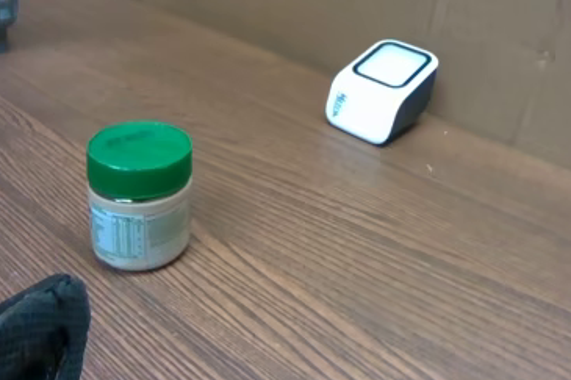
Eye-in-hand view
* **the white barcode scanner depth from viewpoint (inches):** 22
